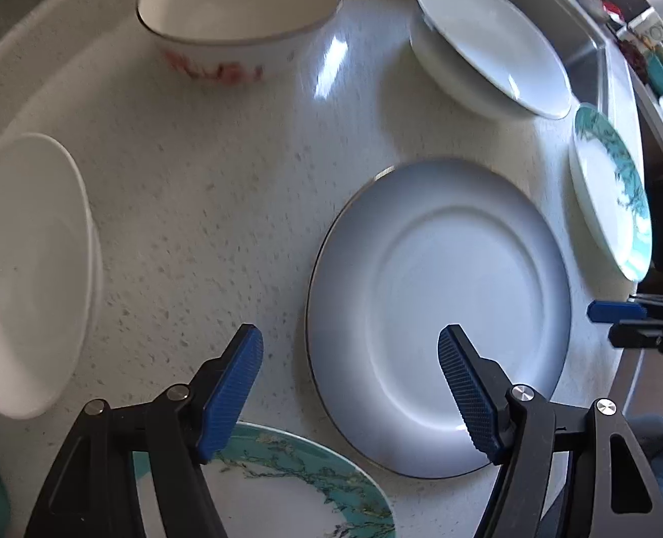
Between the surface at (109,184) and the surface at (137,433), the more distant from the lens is the surface at (109,184).
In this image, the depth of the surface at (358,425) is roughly 0.148 m.
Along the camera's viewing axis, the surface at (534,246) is 0.199 m out.
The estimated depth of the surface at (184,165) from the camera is 0.146 m.
